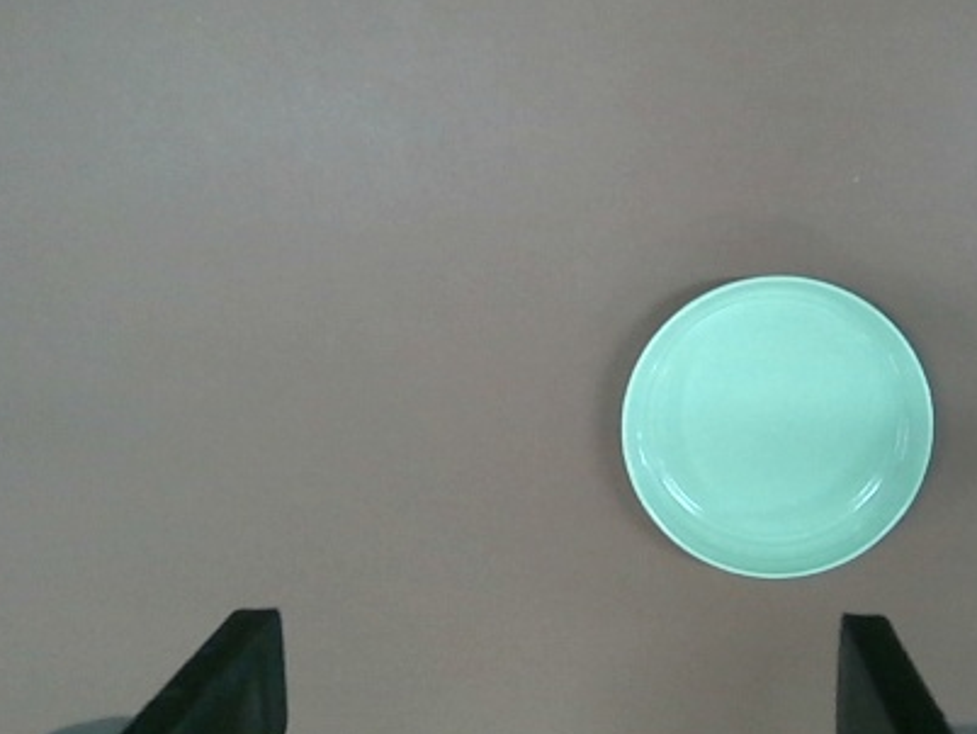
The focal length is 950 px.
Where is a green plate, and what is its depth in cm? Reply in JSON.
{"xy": [776, 404], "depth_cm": 62.6}
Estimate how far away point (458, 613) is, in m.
0.655
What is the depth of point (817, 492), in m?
0.632
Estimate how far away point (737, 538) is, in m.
0.632
